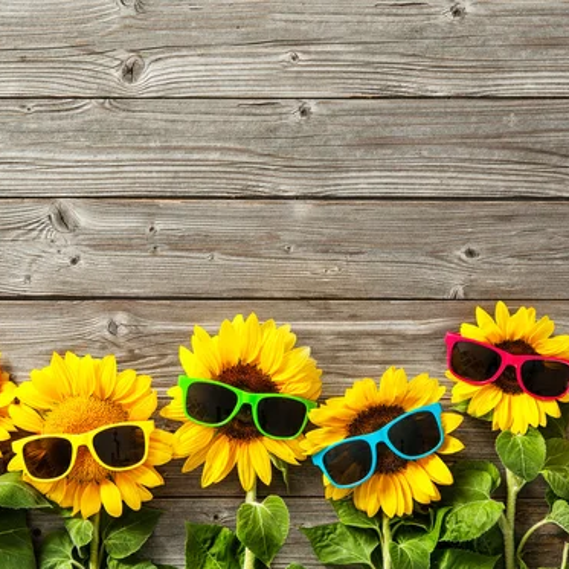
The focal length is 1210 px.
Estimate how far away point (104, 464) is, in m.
1.283
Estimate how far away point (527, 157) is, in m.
1.350
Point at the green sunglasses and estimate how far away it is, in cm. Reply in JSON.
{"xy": [232, 401], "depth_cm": 128.6}
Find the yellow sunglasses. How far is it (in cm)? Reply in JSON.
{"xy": [96, 441], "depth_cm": 128.4}
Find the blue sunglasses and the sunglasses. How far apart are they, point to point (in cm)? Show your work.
Blue sunglasses: pixel (392, 435), depth ≈ 129.0 cm
Sunglasses: pixel (498, 360), depth ≈ 130.6 cm
Offset in the image plane ≈ 14.0 cm
Depth offset = 130.6 - 129.0 = 1.6 cm
Straight-line distance = sqrt(offset in the image plane^2 + depth offset^2) = sqrt(14.0^2 + 1.6^2) = 14.1 cm
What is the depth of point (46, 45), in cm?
134.9
